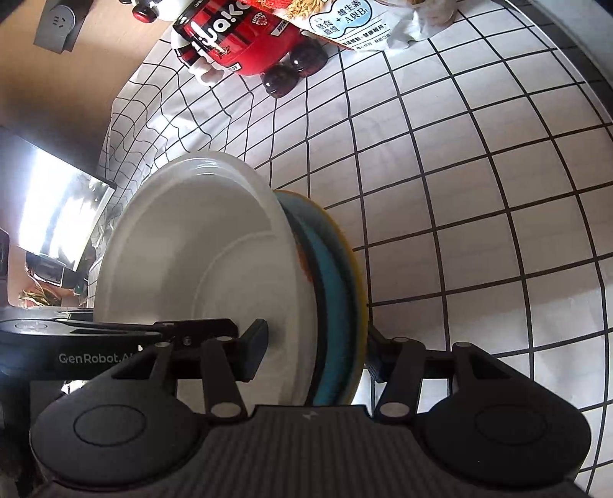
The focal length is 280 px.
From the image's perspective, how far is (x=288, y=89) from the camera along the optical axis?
0.296m

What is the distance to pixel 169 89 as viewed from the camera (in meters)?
0.366

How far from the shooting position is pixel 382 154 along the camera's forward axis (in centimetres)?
19.9

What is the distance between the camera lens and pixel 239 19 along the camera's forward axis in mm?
194

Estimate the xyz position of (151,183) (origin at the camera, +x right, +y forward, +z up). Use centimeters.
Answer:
(-7.8, 12.2, 3.7)

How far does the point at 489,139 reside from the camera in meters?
0.147

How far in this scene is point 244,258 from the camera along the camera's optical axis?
0.516 feet

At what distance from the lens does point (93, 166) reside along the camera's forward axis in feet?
1.638

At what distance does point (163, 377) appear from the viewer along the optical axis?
6.4cm

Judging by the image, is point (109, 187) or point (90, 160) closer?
point (109, 187)

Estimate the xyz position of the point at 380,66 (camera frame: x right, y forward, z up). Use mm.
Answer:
(66, 220, 181)

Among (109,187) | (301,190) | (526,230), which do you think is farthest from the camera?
(109,187)

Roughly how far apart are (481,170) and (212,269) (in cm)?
17.7

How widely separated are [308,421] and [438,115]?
0.206 m

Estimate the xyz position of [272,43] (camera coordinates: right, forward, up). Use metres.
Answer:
(-0.037, 0.226, 0.215)

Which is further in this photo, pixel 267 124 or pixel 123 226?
pixel 267 124

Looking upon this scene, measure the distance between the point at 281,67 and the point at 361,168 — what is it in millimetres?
187

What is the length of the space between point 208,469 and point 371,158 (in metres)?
0.211

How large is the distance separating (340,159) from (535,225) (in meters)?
0.156

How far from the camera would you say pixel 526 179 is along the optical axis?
0.423 feet

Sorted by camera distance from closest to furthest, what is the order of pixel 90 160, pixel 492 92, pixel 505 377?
pixel 505 377 < pixel 492 92 < pixel 90 160

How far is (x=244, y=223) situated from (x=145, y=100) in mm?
435

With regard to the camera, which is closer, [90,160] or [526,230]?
[526,230]
